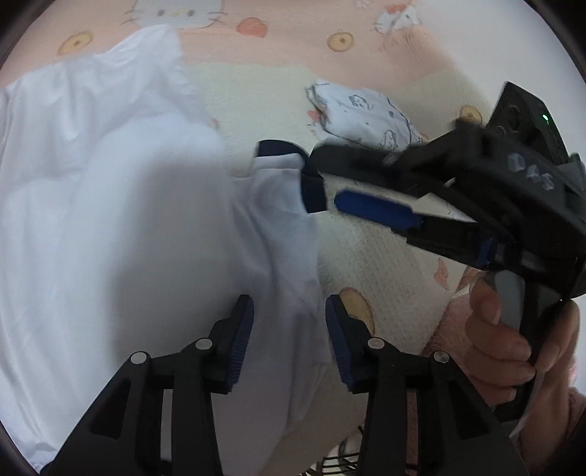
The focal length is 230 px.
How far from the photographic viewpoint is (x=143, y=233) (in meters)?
0.125

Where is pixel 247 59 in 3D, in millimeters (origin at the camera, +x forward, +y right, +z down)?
(238, -61, -265)

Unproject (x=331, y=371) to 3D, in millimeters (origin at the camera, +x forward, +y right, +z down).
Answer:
(147, 31, 94)

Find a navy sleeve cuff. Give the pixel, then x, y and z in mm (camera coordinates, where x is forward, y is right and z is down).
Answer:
[278,147], at (134, -7, -62)

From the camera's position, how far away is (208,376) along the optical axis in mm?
66

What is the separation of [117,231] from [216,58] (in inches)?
10.36

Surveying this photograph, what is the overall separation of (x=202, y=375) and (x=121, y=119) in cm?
21.4

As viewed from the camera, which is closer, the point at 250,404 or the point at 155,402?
the point at 155,402

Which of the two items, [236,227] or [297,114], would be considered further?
[297,114]

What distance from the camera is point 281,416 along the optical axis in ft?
0.390

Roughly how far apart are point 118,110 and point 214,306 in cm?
20.4

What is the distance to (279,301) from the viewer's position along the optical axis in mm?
143

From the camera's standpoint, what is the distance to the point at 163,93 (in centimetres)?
16.0

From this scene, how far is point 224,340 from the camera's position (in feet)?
0.271

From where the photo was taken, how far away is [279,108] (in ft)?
0.757

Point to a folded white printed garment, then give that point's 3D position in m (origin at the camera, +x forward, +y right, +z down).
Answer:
(363, 117), at (0.248, 0.094, -0.165)

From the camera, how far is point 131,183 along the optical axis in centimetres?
12.9

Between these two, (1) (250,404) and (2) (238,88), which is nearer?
(1) (250,404)

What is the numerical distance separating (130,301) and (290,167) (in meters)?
0.131

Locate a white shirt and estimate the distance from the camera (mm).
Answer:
(110, 227), 115 mm
